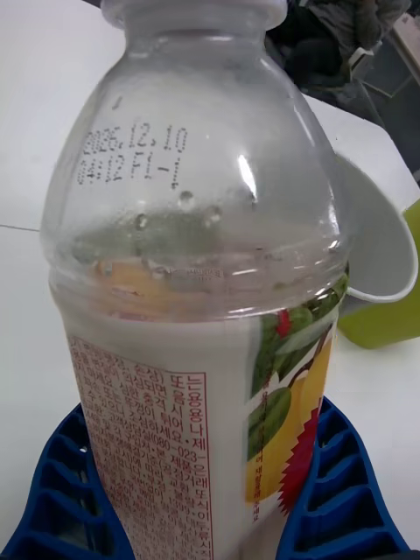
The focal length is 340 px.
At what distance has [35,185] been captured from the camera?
0.463m

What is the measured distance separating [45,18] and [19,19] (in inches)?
2.14

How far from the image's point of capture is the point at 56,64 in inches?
23.43

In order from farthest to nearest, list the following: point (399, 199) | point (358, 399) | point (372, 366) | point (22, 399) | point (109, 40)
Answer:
point (399, 199), point (109, 40), point (372, 366), point (358, 399), point (22, 399)

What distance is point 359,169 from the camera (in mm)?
405

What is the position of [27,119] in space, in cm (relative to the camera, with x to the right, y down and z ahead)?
(-27.0, -24.2, 50.8)

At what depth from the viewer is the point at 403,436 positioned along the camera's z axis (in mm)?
541

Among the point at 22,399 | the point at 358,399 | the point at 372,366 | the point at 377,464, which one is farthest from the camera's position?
the point at 372,366

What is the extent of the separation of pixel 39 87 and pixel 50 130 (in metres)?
0.097

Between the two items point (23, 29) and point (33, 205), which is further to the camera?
point (23, 29)

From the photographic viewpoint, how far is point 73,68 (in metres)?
0.609

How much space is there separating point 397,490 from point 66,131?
28.57 inches

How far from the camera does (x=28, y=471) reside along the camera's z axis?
1.032 ft

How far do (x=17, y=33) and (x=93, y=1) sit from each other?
0.840 ft

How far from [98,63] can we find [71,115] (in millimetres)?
176

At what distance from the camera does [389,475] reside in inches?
19.41

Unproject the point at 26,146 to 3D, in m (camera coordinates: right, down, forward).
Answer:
(-0.259, -0.192, 0.485)

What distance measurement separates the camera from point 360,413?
1.718 feet

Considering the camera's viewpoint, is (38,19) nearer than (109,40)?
Yes

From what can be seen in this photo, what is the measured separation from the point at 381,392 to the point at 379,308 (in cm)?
15.5

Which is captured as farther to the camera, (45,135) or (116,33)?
(116,33)

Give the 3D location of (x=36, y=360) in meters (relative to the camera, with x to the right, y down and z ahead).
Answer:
(-0.183, 0.084, 0.362)

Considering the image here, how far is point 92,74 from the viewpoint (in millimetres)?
626
